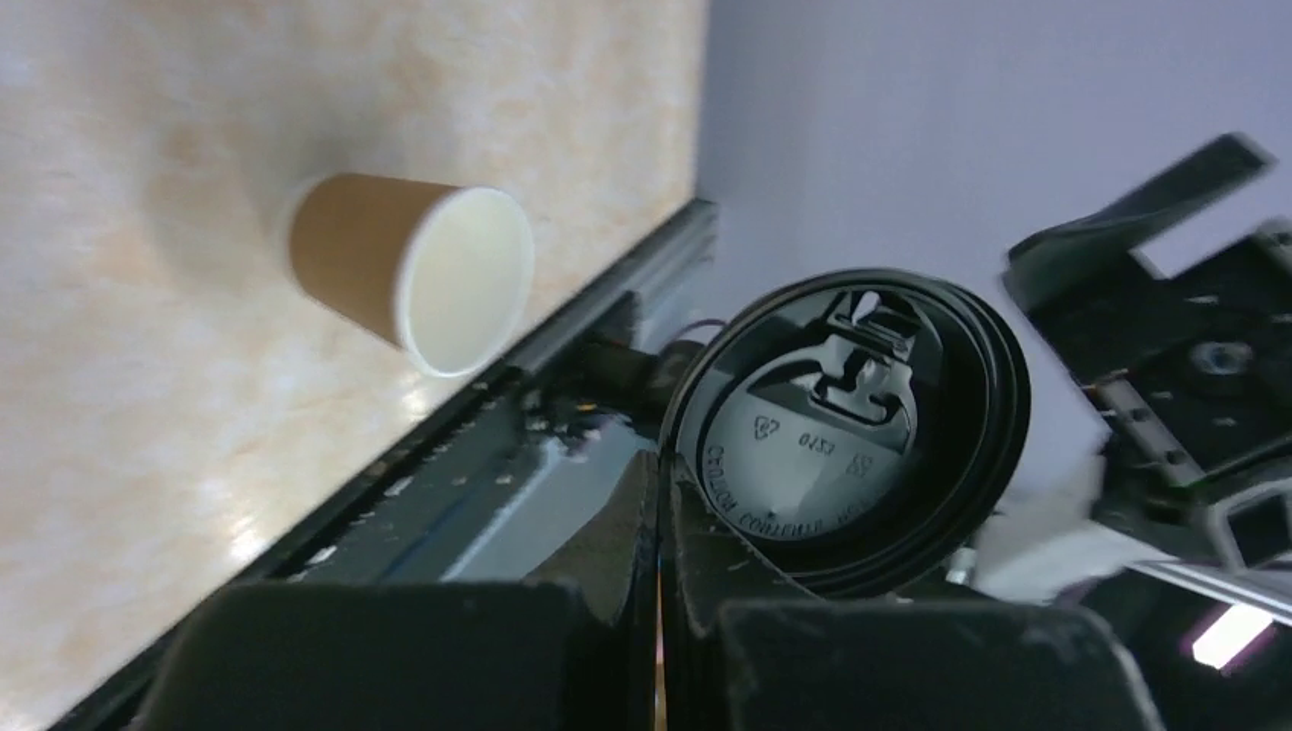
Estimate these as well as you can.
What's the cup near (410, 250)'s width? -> The breadth of the cup near (410, 250) is about 0.072 metres.
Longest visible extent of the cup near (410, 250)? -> Based on the photo, the length of the cup near (410, 250) is estimated at 0.110 metres.
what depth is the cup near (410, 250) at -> From the viewpoint of this photo, the cup near (410, 250) is 0.257 metres away.
